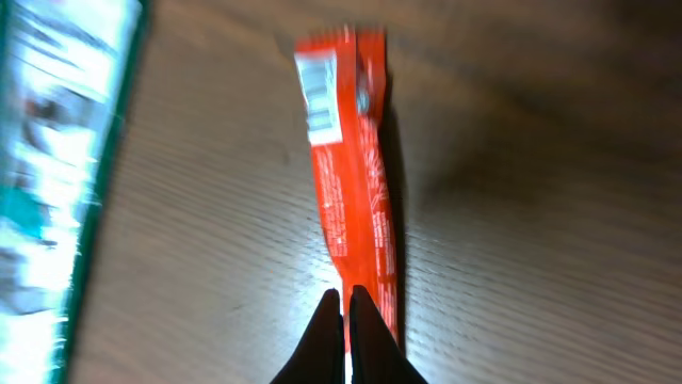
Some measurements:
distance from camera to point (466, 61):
12.2 centimetres.
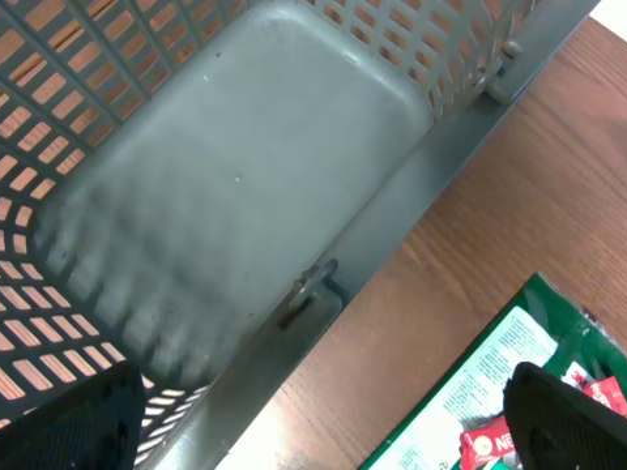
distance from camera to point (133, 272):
39.8 centimetres.
